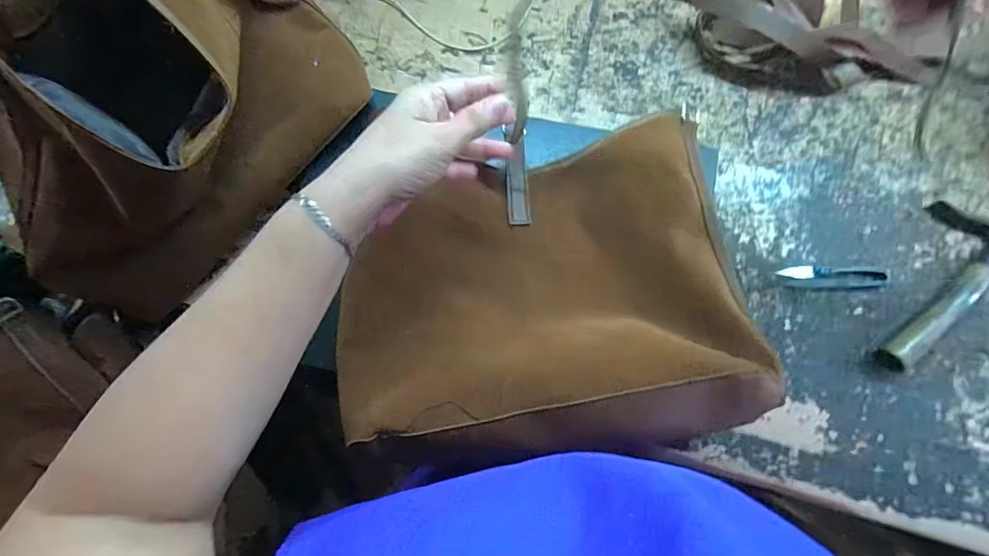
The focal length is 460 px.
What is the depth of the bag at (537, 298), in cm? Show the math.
Edge pixels: (335, 359), (776, 359)
Physical size across the line of sight ≈ 35.5 cm
Size in the image = 776 - 335 = 441 px
Distance = focal length · physical size / size in the image = 460 · 35.5 / 441 = 37.0 cm
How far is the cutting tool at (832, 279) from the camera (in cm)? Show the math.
Edge pixels: (773, 275), (890, 277)
Physical size across the line of sight ≈ 11.5 cm
Size in the image = √((890 - 773)² + (277 - 275)²) = 117 px
Distance = focal length · physical size / size in the image = 460 · 11.5 / 117 = 45.2 cm
